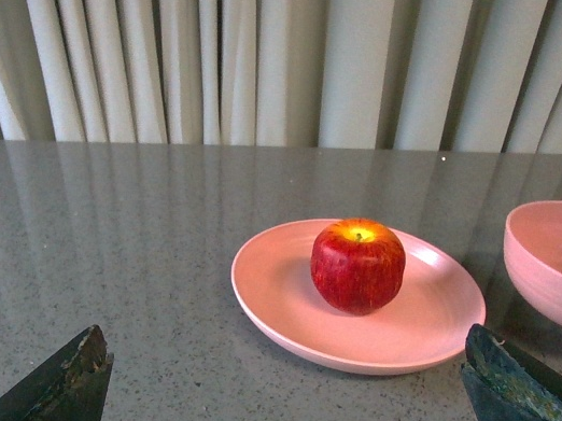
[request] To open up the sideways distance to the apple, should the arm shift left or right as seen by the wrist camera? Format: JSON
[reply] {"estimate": "left"}
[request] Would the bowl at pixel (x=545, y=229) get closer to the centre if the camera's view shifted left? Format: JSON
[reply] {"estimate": "no"}
